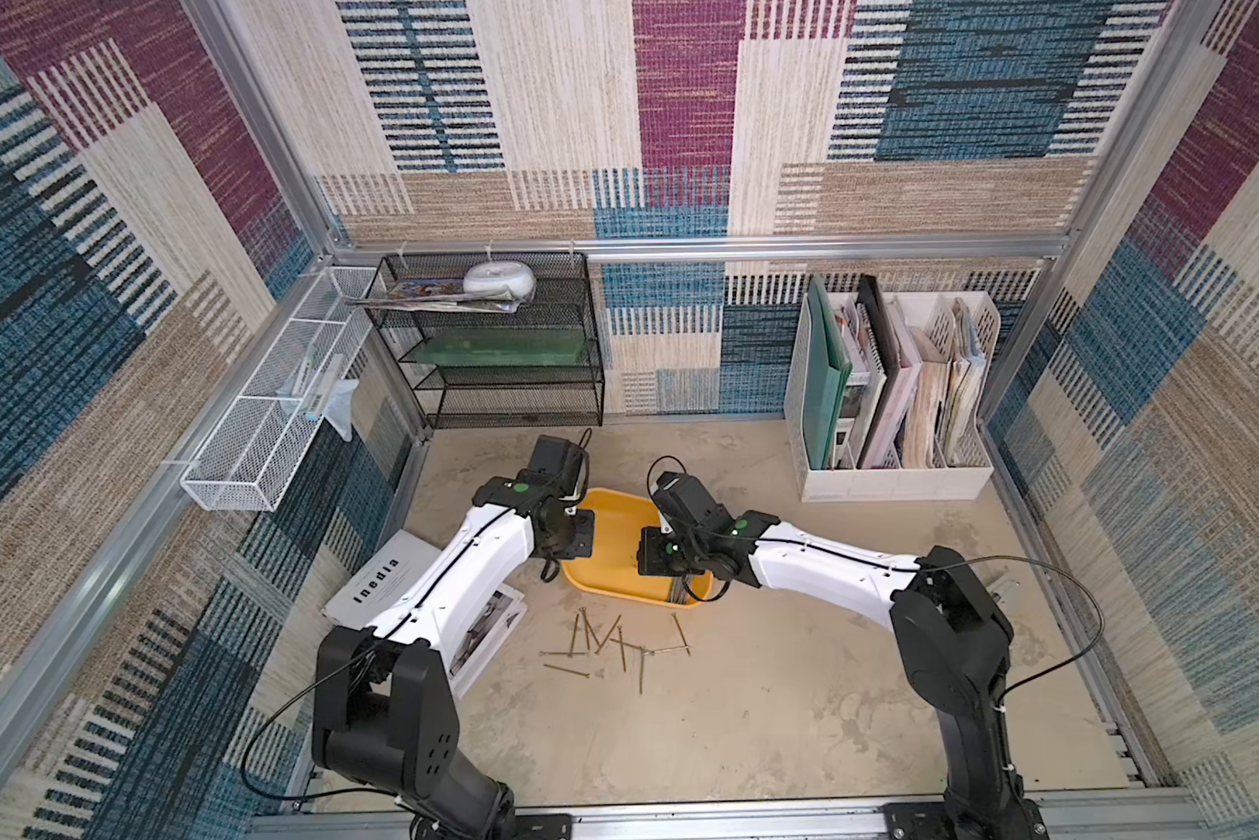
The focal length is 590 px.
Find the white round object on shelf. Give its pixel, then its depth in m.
(516, 279), 0.901 m
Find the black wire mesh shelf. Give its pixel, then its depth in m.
(480, 339), 1.095 m
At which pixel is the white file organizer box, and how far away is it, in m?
(886, 390), 0.901 m
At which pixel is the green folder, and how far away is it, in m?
(824, 365), 0.866 m
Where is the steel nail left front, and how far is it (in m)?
(557, 667), 0.900 m
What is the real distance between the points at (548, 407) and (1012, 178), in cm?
90.8
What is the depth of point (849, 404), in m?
0.987
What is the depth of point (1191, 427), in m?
0.759
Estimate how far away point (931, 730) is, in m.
0.841
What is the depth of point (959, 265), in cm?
101.7
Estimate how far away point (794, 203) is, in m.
0.920
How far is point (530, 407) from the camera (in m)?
1.241
